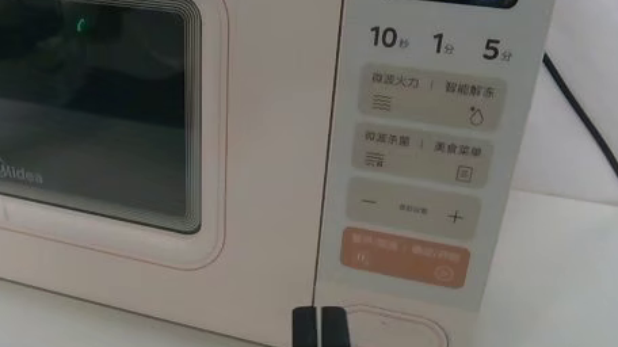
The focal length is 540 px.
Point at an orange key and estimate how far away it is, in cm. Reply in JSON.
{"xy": [404, 254], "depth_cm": 24.8}
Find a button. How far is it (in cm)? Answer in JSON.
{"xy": [390, 330], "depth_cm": 26.5}
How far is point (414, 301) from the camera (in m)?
0.256
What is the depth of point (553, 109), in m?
0.491
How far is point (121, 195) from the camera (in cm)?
28.8
